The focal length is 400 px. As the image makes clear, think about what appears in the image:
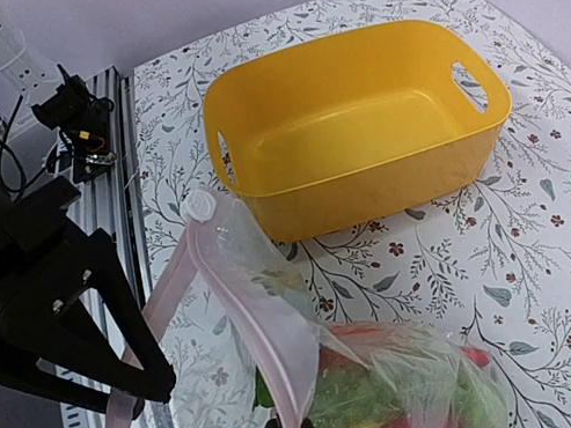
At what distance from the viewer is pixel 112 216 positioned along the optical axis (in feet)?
1.700

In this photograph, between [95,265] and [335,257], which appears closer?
[95,265]

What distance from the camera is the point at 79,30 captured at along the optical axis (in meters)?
0.661

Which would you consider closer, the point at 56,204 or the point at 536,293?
the point at 56,204

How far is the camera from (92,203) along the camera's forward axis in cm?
54.5

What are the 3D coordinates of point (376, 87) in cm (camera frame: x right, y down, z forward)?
(12.5, -17.4, 51.3)

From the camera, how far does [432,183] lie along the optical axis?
387 mm

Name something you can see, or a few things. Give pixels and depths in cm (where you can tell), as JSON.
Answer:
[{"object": "yellow tub", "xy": [358, 118], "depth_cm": 51.5}, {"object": "pale pink zipper", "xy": [231, 292]}]

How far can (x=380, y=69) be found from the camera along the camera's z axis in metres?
0.493

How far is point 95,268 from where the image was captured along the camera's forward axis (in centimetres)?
15.6

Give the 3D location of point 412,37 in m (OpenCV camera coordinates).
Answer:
(0.162, -0.227, 0.455)

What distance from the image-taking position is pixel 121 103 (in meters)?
0.679

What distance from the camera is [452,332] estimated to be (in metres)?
0.350

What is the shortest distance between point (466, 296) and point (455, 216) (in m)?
0.095

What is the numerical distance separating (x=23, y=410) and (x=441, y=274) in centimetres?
53.2

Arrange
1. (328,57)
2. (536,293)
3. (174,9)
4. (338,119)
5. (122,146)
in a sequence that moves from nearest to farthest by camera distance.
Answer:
(536,293) < (328,57) < (338,119) < (122,146) < (174,9)

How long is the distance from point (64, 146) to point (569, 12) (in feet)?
2.907

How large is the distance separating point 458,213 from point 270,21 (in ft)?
1.730
